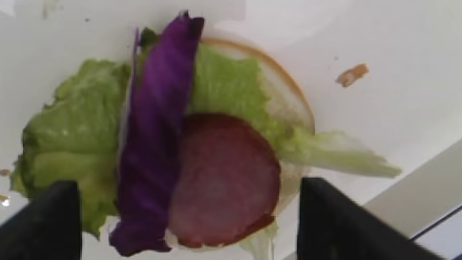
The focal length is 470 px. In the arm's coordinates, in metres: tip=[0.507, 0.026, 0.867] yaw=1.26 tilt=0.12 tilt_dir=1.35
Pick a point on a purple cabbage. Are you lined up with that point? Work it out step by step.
Purple cabbage: pixel (159, 94)
Where the gripper would land: (173, 143)
Error right in the picture ~ -0.003 m
Error up in the picture ~ 0.017 m
Picture right, in the arm's axes = (cos(yaw), sin(yaw)) = (cos(1.26), sin(1.26)) = (0.306, 0.952)
Picture up, in the arm's axes = (-sin(yaw), cos(yaw)) = (-0.952, 0.306)
Move = error right * picture right + error up * picture up = -0.003 * (0.306, 0.952) + 0.017 * (-0.952, 0.306) = (-0.017, 0.002) m
Target = tip + move = (0.507, 0.026) + (-0.017, 0.002) = (0.490, 0.028) m
Length of the move = sqrt((-0.017)**2 + 0.002**2) = 0.017 m
Lined up (within 0.02 m)? 0.017 < 0.02, so yes
